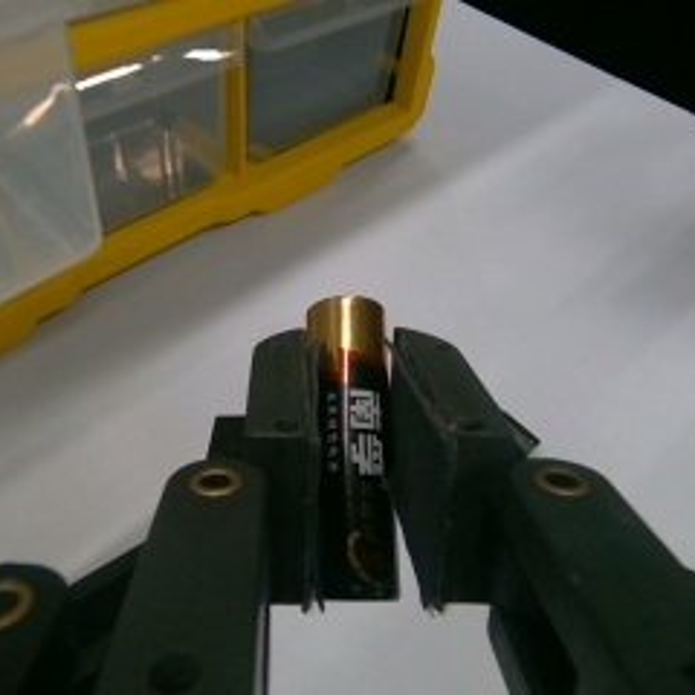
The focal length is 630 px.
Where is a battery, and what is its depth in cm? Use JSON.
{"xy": [346, 325], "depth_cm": 9.4}
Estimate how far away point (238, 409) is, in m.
0.266
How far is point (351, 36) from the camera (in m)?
0.324
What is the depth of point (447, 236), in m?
0.341
